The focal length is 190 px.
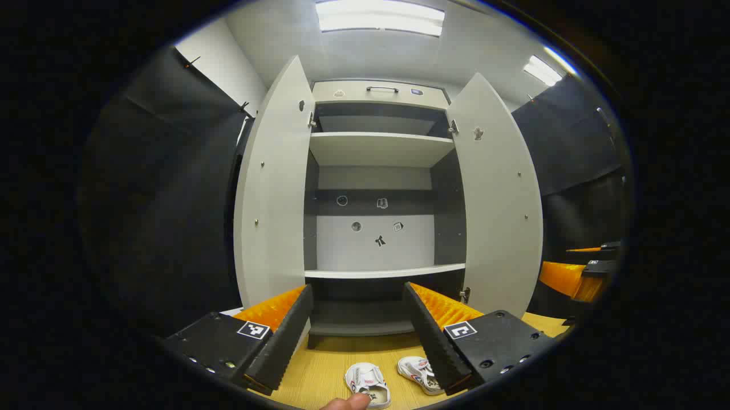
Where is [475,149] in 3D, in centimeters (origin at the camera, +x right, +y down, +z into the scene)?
(30.5, -17.7, 40.8)

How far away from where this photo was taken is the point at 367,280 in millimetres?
642

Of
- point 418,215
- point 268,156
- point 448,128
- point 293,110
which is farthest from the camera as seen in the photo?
point 418,215

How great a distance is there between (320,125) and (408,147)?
0.372 meters

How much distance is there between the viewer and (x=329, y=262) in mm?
666

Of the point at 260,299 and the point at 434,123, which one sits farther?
the point at 434,123

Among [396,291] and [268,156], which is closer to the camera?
[268,156]

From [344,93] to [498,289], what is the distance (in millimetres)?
829

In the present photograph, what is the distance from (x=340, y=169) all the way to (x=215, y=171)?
0.670m

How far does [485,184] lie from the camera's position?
14.96 inches

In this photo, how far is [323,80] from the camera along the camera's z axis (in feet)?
1.879

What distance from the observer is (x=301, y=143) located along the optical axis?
1.439ft

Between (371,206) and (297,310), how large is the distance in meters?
0.596

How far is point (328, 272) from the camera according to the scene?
0.477 m

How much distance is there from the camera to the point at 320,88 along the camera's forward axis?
1.829 feet

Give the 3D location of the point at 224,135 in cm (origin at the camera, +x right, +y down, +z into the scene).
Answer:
(-78.0, -45.5, 72.8)

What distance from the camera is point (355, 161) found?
686 mm

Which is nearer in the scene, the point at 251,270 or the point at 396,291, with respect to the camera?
the point at 251,270

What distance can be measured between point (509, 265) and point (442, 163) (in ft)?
1.549

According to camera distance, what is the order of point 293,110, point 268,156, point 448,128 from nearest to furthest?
point 268,156 < point 293,110 < point 448,128

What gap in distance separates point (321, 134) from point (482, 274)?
2.082 feet

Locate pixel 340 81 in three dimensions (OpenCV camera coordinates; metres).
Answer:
(-0.095, -0.578, 0.570)

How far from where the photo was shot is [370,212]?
2.257ft
